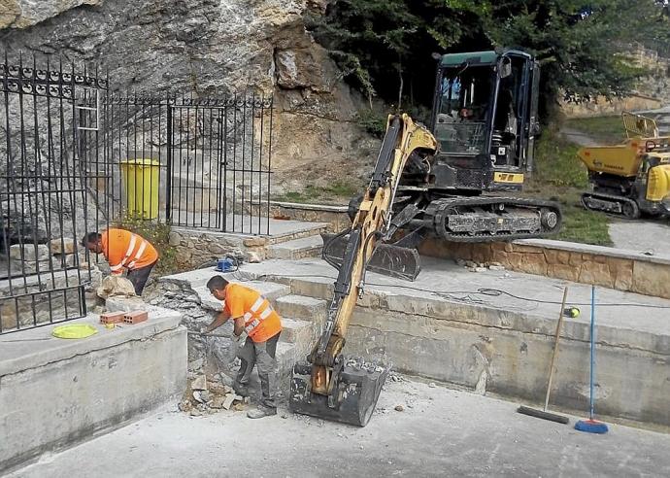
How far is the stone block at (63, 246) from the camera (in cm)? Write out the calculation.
Edges: (49, 246), (75, 246)
Physical span ≈ 38.4 cm
Span in pixels = 75 - 49 = 26 px
Focal length ≈ 660 px
Distance = focal length * physical span / span in pixels = 660 * 38.4 / 26 = 974.8 cm
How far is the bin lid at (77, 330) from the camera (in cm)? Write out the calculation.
Edges: (52, 331), (97, 331)
Physical span ≈ 38.2 cm
Span in pixels = 97 - 52 = 45 px
Distance = focal length * physical span / span in pixels = 660 * 38.2 / 45 = 560.3 cm
